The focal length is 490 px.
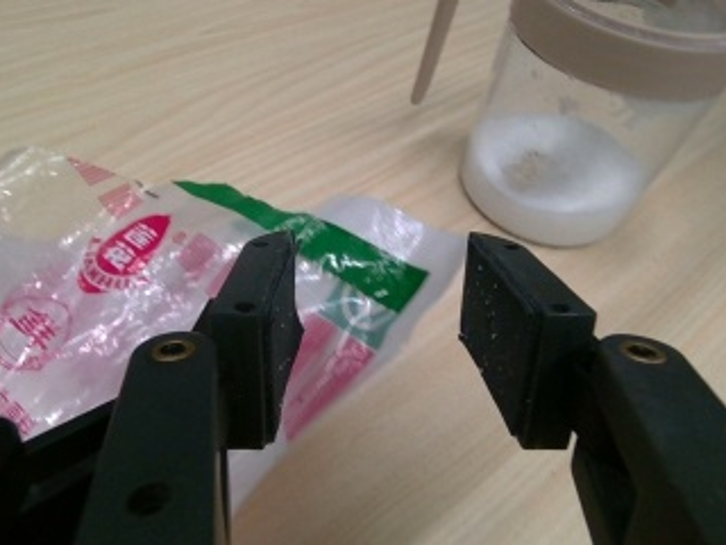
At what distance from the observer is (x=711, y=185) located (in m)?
0.25

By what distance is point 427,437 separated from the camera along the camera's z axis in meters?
0.16

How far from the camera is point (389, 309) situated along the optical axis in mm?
116

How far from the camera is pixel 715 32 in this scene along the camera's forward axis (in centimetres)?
15.3

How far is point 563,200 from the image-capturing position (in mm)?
196

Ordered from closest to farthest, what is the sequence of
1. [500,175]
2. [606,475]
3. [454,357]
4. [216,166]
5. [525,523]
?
1. [606,475]
2. [525,523]
3. [454,357]
4. [500,175]
5. [216,166]

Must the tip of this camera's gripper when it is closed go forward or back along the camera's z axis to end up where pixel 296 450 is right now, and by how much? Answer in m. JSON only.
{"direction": "forward", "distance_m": 0.040}

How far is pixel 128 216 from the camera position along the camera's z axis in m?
0.14

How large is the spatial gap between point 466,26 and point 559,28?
0.640 feet

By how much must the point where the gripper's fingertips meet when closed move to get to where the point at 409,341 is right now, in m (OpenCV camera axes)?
(0.011, 0.018, 0.068)

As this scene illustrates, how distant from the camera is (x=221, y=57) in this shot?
0.28 m

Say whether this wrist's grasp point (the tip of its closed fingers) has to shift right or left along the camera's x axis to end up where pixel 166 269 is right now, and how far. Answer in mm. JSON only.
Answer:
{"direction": "left", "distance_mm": 59}

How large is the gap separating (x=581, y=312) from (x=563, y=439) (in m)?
0.02

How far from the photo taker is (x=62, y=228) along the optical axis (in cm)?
13.1

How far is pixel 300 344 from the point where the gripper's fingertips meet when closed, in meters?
0.02

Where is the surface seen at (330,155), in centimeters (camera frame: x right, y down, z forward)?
(-1.6, -5.7, 24.0)

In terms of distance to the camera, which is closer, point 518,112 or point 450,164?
point 518,112

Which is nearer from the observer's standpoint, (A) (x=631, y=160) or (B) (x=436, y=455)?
(B) (x=436, y=455)

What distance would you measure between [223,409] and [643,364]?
0.06 metres

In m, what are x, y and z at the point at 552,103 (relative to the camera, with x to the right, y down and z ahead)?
(0.067, -0.059, 0.175)

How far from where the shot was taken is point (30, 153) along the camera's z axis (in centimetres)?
13.2

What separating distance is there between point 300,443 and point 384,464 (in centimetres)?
2.7

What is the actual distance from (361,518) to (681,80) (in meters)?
0.17

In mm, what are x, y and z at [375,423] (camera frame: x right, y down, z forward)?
(4, 50, 162)

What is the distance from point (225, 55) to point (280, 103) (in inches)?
2.24

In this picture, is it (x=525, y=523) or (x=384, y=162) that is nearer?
(x=525, y=523)

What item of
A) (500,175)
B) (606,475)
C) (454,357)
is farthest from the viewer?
(500,175)
